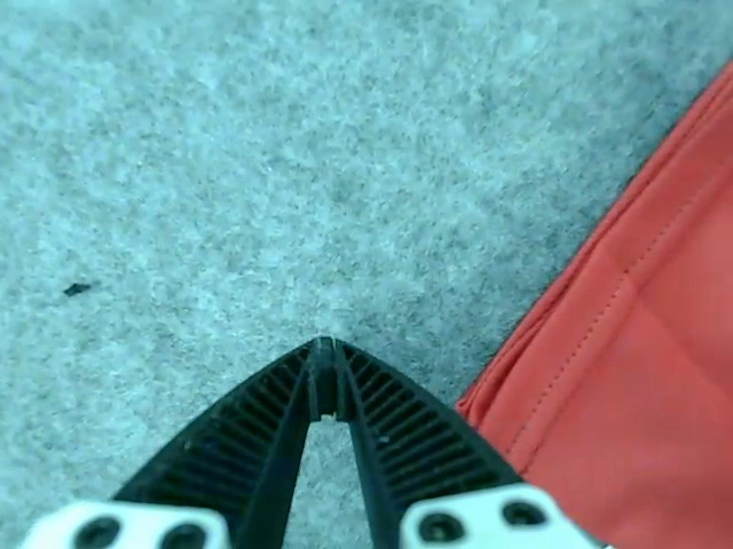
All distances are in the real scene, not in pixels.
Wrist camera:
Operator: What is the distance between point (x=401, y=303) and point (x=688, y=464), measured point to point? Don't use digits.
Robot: Four inches.
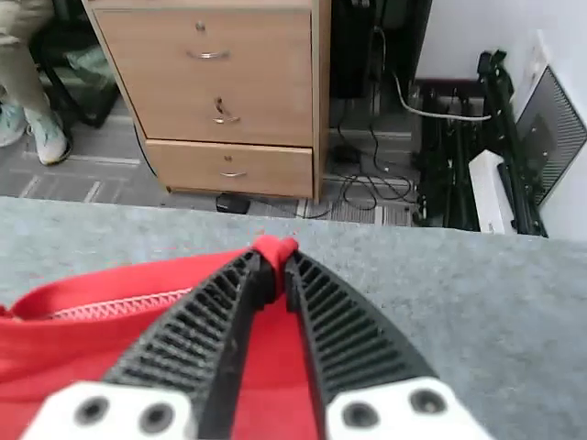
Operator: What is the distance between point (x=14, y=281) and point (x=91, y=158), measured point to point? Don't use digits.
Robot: Fifty-one inches.
